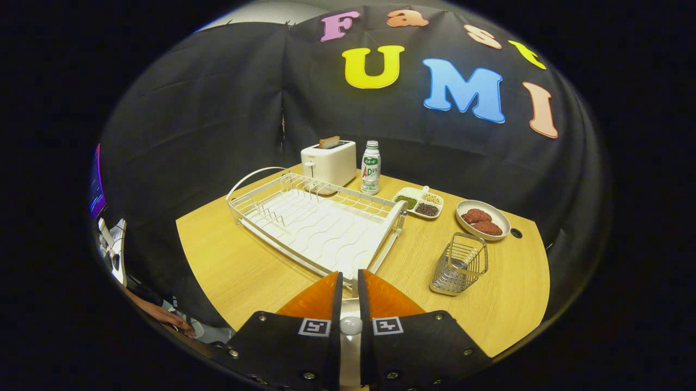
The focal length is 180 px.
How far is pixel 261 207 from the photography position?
1.639ft

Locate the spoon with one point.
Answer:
(350, 326)

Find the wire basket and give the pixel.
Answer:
(460, 264)

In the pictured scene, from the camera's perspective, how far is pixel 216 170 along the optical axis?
714mm

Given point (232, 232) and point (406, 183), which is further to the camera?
point (406, 183)

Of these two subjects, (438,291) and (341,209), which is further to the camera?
(341,209)

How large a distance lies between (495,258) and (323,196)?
55.0 cm

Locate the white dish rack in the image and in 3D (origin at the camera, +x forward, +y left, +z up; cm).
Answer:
[315, 223], at (44.3, 9.6, -6.1)

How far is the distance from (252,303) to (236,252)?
168 mm

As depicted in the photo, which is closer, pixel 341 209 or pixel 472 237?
pixel 472 237

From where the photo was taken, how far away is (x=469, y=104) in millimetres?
491

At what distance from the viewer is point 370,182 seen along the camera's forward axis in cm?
58.1

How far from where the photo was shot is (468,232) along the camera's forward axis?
42.1cm

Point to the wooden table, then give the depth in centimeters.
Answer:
(233, 260), 31.6 centimeters

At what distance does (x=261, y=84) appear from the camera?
0.692m

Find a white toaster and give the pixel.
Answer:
(329,162)

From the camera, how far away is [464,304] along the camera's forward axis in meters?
0.223

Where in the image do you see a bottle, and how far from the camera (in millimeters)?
[370,167], 553 millimeters

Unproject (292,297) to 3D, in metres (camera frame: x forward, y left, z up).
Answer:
(0.254, 0.105, -0.188)

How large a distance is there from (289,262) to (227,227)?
26.6cm

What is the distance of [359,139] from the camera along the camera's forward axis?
2.650ft

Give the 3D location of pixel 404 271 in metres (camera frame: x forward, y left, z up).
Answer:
(0.318, -0.100, -0.155)

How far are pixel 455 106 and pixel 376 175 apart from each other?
48.3cm
